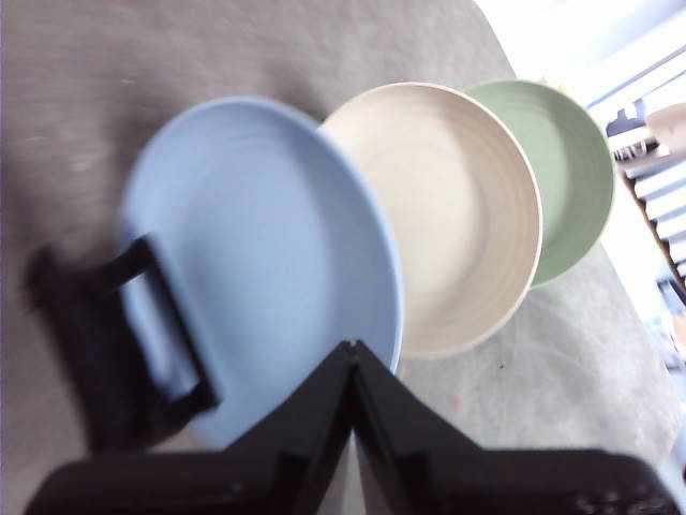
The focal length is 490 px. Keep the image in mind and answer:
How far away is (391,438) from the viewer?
81mm

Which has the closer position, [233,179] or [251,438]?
[251,438]

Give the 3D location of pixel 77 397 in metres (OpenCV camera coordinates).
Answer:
(-0.153, 0.078, 0.273)

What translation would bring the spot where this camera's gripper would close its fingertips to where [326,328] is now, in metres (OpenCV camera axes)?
(-0.014, 0.012, 0.135)

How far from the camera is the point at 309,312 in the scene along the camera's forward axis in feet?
0.90

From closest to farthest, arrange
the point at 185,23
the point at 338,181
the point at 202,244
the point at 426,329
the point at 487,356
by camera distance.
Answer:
the point at 338,181
the point at 202,244
the point at 426,329
the point at 185,23
the point at 487,356

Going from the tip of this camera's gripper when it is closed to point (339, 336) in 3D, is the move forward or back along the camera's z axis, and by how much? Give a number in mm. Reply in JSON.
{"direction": "forward", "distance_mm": 129}

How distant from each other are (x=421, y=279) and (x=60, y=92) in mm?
308

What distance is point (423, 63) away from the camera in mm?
678

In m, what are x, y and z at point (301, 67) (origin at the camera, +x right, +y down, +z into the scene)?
(-0.054, -0.207, 0.530)

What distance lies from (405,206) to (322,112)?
7.61 inches

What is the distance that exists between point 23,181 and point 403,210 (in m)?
0.27

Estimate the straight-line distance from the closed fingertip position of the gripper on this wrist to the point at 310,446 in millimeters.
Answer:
53

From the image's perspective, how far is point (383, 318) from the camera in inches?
9.20

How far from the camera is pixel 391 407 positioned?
0.303 ft

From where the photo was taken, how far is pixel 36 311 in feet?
1.00

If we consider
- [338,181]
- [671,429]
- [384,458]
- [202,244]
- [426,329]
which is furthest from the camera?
[671,429]

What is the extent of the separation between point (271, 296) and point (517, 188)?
0.19 metres

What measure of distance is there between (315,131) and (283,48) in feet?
1.11

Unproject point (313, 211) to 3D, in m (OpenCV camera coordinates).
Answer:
(-0.020, -0.025, 0.262)

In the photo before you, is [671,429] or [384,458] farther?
[671,429]

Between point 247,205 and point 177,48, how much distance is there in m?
0.25

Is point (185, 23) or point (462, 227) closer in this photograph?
point (462, 227)

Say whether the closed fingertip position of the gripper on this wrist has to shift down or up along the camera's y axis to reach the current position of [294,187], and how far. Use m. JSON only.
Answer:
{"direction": "up", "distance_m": 0.066}

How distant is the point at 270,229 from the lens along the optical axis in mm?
279

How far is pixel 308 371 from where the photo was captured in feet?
0.90

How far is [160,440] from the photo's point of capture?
0.990ft
